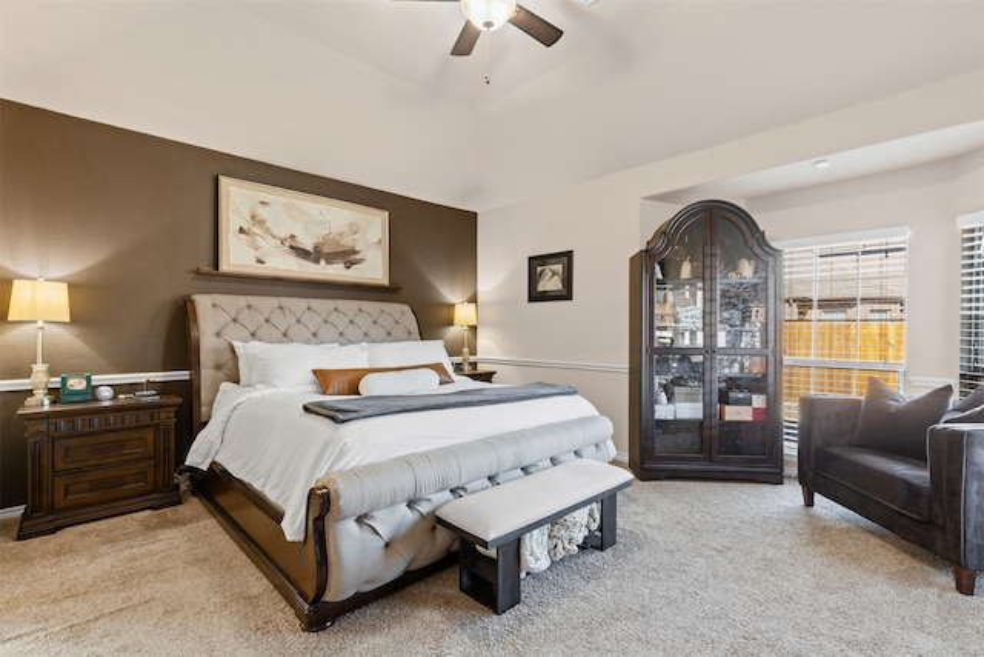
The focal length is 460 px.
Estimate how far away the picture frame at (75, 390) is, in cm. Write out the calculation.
Opposite edges: (59, 388), (92, 388)
Actual size: about 21.4 cm
Apparent size = 92 - 59 = 33 px
Distance from the camera = focal length * actual size / apparent size = 460 * 21.4 / 33 = 298.3 cm
